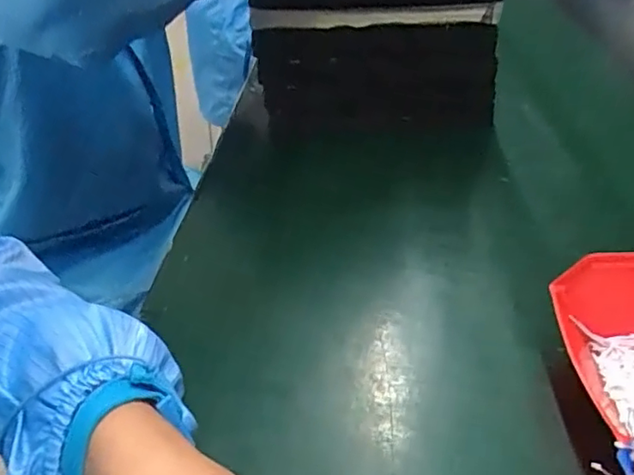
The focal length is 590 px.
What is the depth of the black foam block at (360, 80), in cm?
59.9
